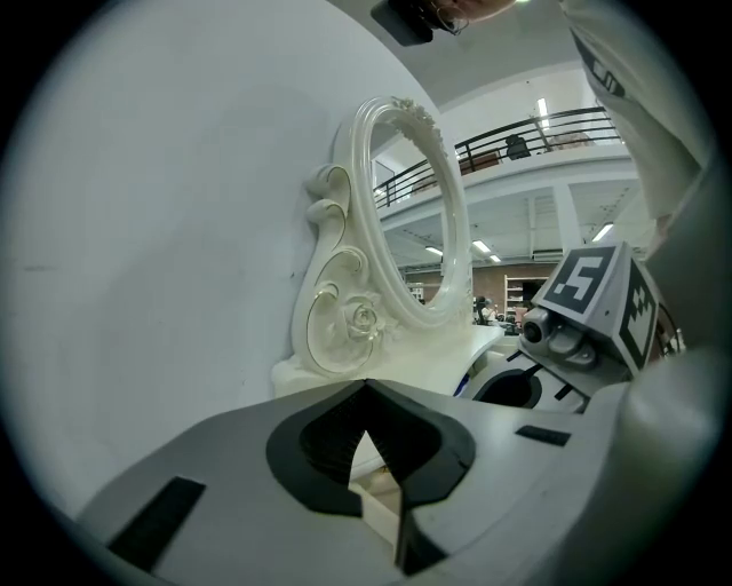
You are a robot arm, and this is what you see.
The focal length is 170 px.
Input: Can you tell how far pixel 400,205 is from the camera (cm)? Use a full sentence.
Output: Pixel 400,205 appears at a camera distance of 325.1 cm.
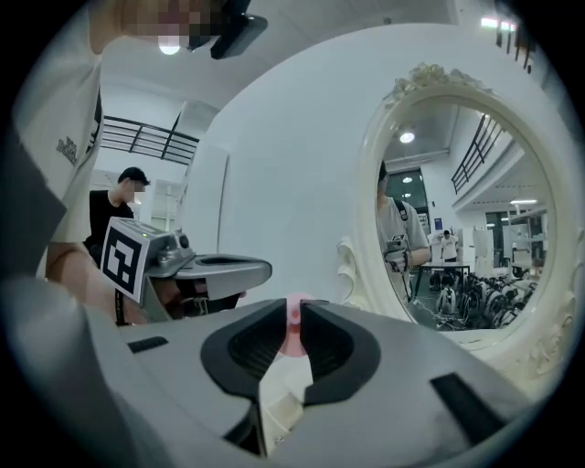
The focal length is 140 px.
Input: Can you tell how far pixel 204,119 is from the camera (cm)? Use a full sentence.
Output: Pixel 204,119 appears at a camera distance of 302.7 cm.
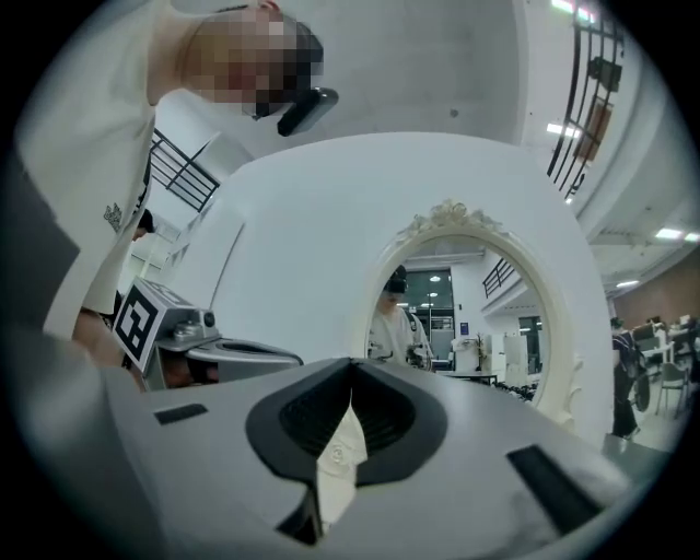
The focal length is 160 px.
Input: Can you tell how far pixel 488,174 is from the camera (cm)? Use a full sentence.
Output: Pixel 488,174 appears at a camera distance of 44.2 cm.
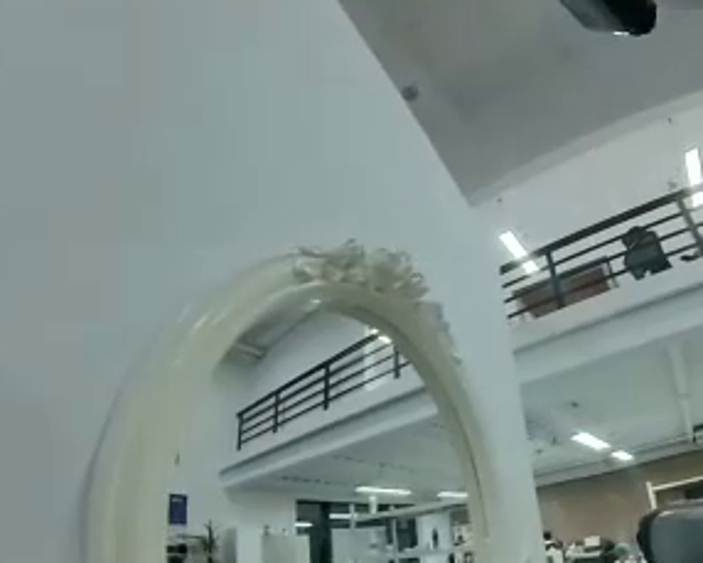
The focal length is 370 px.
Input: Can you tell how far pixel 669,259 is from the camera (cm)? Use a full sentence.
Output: Pixel 669,259 appears at a camera distance of 238.2 cm.
